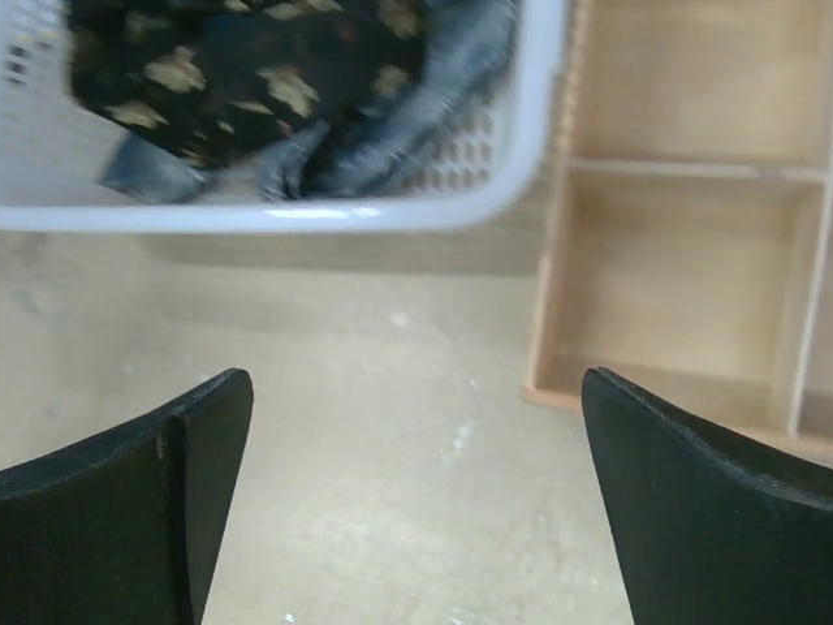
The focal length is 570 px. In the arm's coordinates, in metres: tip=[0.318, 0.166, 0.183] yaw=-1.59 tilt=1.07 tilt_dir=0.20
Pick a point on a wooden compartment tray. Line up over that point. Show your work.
Wooden compartment tray: at (754, 259)
Going straight down, the gripper lands at: (517, 386)
Error right in the image ≈ 0.109 m
Error up in the image ≈ 0.062 m
Image right, in the arm's axes = (cos(yaw), sin(yaw)) = (cos(-1.59), sin(-1.59)) = (-0.019, -1.000)
Image up, in the arm's axes = (-sin(yaw), cos(yaw)) = (1.000, -0.019)
Move = error right × image right + error up × image up = 0.109 × (-0.019, -1.000) + 0.062 × (1.000, -0.019) = (0.060, -0.110) m
Goal = tip + move = (0.318, 0.166) + (0.060, -0.110) = (0.378, 0.056) m
Distance to move = √(0.060² + (-0.110)²) = 0.125 m
Already lined up (within 0.02 m)? 0.125 ≥ 0.02, so no
